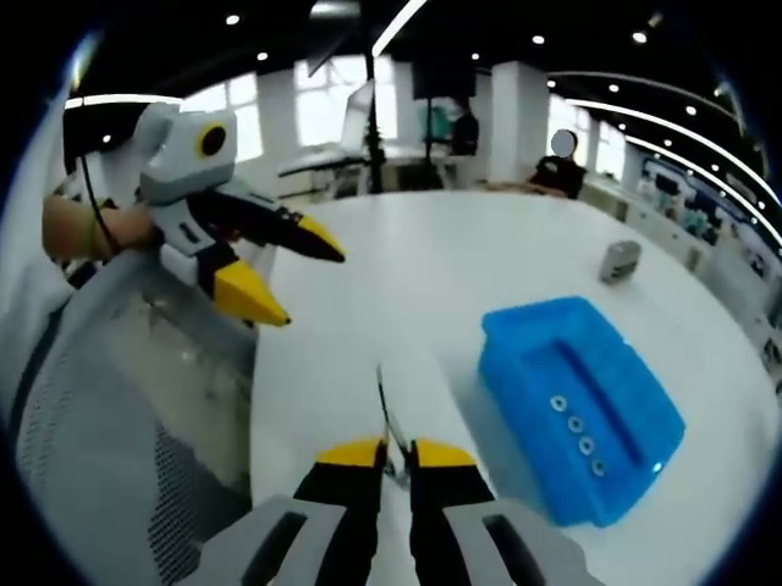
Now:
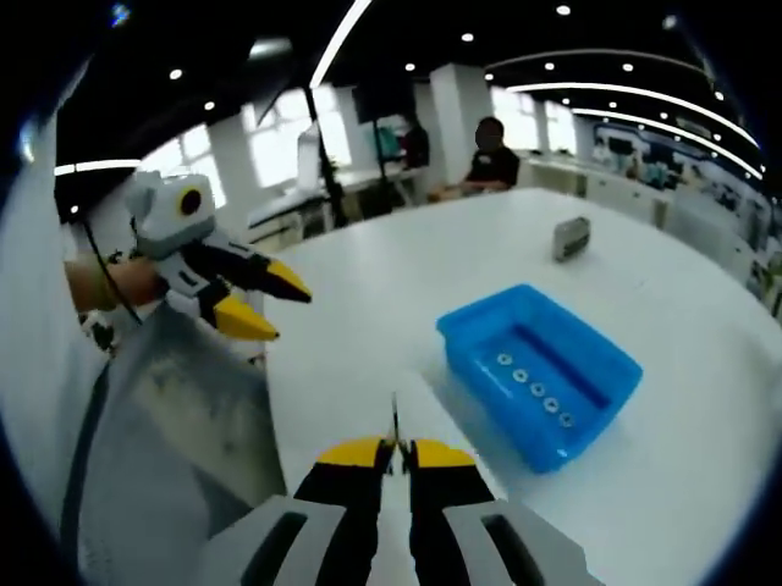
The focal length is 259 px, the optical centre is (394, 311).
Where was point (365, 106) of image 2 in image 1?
[424, 84]
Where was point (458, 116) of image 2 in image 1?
[514, 115]
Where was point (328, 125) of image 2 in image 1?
[381, 95]
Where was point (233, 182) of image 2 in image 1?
[273, 136]
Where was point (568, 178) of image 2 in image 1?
[610, 203]
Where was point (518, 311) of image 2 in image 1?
[569, 327]
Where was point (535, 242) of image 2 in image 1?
[582, 255]
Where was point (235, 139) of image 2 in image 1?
[283, 94]
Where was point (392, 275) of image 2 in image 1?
[428, 253]
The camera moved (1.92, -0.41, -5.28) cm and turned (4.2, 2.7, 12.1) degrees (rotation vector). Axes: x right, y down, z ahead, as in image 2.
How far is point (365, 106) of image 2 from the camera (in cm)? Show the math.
In image 1: (424, 84)
Lens distortion: too large to triangulate
Depth ≈ 143.7 cm
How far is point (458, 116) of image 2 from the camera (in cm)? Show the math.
In image 1: (514, 115)
Lens distortion: too large to triangulate
Depth ≈ 274.3 cm
